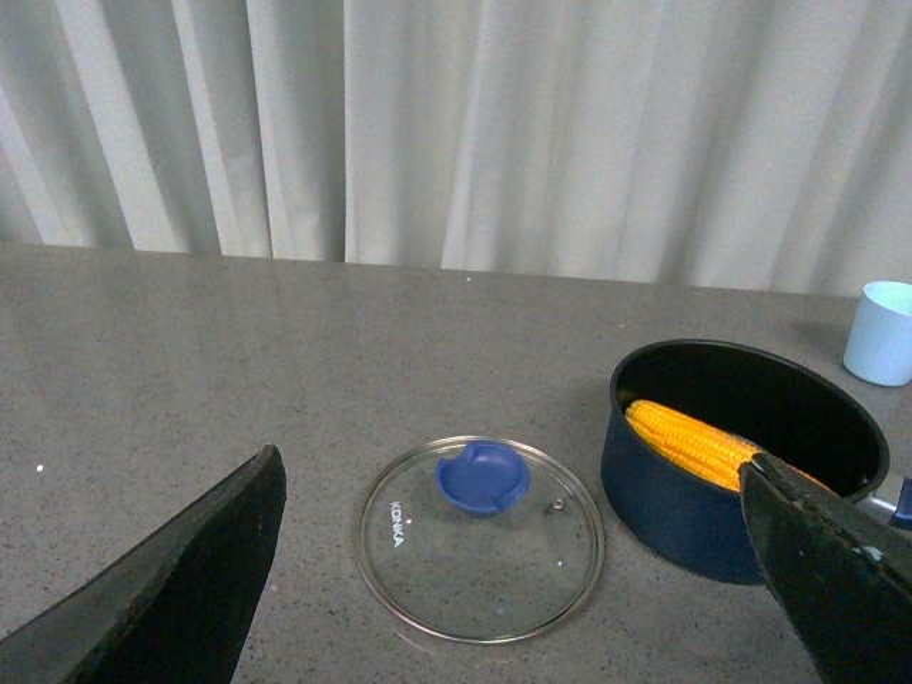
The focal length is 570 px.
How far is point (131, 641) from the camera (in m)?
0.061
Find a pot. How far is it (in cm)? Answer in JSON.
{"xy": [745, 391], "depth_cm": 44.6}
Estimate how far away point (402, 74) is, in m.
0.624
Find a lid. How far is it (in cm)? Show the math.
Pixel: (479, 540)
Edges: (356, 530), (604, 549)
Span in pixels = √((604 − 356)² + (549 − 530)²) = 249 px
True span ≈ 16.5 cm
Depth = focal length × true span ÷ span in pixels = 570 × 16.5 ÷ 249 = 37.8 cm
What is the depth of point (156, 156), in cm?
69.5
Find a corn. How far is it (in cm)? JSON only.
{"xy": [704, 449], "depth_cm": 36.7}
